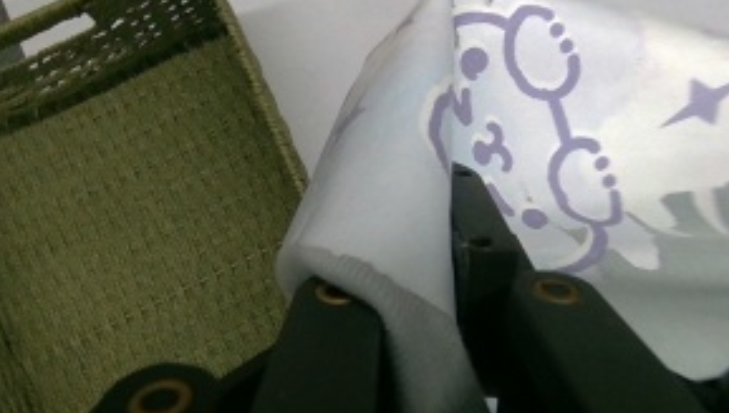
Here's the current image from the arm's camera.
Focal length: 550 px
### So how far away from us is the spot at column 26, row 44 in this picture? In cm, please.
43.0 cm

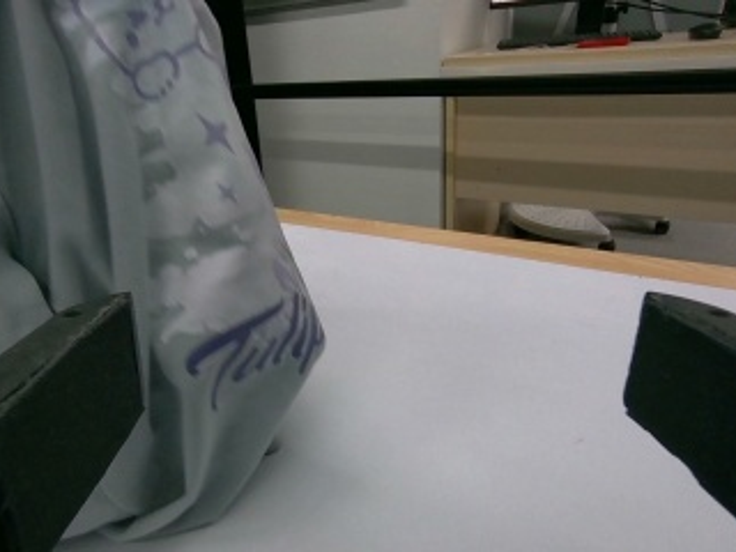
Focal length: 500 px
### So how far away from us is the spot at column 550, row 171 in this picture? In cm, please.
146.7 cm

